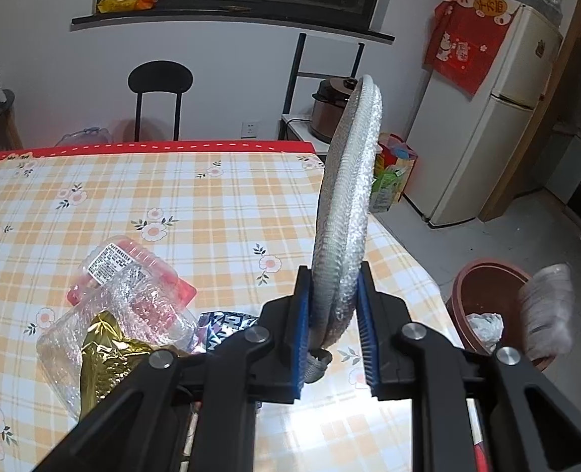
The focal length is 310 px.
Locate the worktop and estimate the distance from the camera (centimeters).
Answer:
(180, 198), 47.8 centimeters

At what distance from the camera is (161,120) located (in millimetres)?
1282

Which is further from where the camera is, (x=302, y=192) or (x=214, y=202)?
(x=302, y=192)

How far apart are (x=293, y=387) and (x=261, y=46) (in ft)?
4.732

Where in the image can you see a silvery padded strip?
(348, 198)

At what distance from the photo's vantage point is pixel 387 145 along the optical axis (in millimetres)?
1735

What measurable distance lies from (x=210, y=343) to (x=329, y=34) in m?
1.459

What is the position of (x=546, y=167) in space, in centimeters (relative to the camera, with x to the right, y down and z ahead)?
(236.3, -56.8, 210.1)

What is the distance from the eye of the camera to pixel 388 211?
68.79 inches

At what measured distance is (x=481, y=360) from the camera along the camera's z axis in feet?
0.226

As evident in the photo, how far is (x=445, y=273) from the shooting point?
1449 millimetres

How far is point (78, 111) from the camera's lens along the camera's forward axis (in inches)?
41.91

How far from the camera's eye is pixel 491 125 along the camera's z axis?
1.215 metres

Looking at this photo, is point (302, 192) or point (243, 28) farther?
point (243, 28)

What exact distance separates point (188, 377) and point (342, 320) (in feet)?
0.187

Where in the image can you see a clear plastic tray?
(130,279)

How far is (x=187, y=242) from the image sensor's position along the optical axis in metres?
0.419

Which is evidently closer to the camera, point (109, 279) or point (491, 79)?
point (109, 279)

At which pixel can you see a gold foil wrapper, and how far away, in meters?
(106, 355), 0.227 meters

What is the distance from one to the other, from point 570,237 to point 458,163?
1.721 metres

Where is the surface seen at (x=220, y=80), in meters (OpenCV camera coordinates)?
(-0.339, -0.692, 1.265)
